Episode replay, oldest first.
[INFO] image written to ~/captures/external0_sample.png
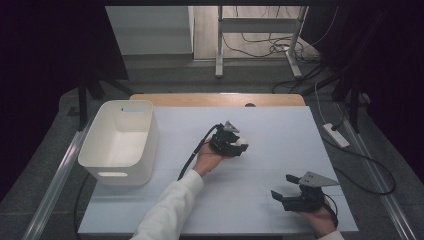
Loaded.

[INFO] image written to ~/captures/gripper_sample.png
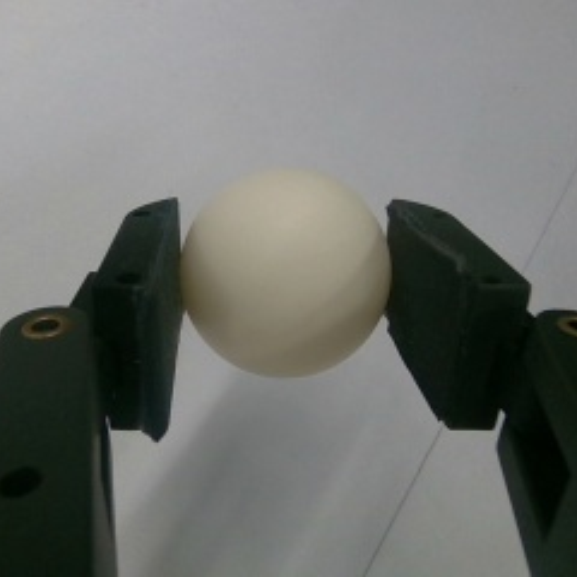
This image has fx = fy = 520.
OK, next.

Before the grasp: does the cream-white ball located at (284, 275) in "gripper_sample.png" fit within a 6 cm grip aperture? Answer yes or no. Yes.
